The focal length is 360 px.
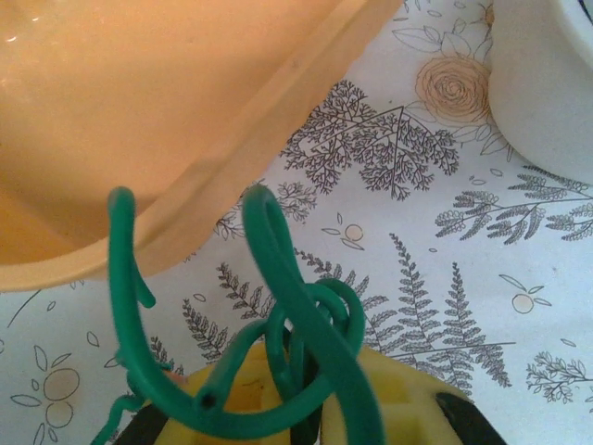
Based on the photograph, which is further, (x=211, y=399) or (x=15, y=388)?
(x=15, y=388)

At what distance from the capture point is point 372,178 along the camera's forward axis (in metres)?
0.159

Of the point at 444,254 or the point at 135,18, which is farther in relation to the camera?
the point at 135,18

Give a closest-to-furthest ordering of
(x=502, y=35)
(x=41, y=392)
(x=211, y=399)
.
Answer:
(x=211, y=399)
(x=41, y=392)
(x=502, y=35)

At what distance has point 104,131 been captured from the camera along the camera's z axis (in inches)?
6.30

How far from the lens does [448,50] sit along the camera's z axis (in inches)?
7.16

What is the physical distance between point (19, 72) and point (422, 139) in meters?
0.191

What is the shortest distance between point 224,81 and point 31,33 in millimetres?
97

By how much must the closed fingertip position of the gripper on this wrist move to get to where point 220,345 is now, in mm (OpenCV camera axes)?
(-32, 12, 43)

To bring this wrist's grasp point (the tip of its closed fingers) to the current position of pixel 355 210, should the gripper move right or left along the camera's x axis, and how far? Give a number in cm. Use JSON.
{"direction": "right", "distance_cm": 2.2}

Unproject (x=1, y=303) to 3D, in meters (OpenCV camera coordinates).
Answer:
(-0.117, 0.031, 0.140)

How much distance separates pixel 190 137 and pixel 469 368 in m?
0.149

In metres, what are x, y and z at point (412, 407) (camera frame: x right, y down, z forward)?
(0.019, 0.031, 0.060)

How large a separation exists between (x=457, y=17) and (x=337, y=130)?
3.77 inches

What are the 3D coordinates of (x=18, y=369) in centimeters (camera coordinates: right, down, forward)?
(-10.4, 5.4, 13.3)

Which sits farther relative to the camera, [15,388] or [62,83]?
[62,83]

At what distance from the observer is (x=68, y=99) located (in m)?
0.165

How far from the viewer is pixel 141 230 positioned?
8.2 cm

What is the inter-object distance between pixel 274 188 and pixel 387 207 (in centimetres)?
4.9

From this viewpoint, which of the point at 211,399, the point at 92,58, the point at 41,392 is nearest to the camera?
the point at 211,399

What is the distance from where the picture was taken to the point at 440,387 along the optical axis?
0.216 ft

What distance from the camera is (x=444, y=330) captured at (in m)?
0.140

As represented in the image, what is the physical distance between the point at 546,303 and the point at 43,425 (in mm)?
196

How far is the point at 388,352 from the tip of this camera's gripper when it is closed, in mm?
57

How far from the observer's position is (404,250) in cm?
15.0

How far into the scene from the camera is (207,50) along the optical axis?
175mm

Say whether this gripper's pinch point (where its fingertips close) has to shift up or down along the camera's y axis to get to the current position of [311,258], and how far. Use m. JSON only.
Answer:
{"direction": "up", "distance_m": 0.020}
